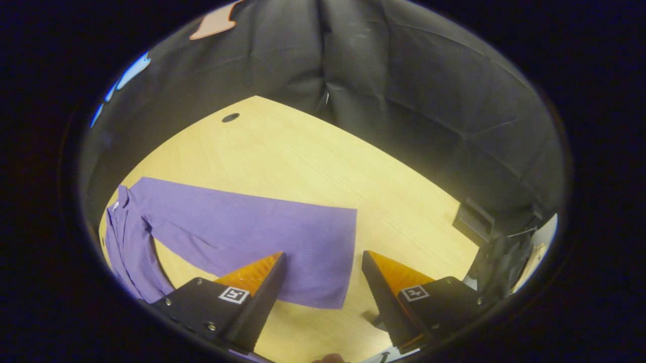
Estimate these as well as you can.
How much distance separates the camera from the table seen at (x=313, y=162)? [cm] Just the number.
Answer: 21.6
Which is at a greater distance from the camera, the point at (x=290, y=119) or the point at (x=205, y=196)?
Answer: point at (x=290, y=119)
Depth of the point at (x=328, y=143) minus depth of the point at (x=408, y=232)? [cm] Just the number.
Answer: 9.4
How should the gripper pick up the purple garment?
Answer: It should pinch the garment gently at an edge and lift it slowly to avoid bunching the cloth.
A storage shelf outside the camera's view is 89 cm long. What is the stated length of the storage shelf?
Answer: 89 cm
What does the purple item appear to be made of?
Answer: Fabric
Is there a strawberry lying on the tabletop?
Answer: No, there is not.
